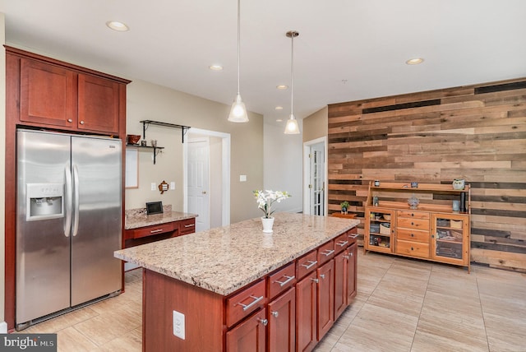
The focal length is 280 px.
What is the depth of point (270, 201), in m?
2.379
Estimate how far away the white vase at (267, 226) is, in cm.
237.3
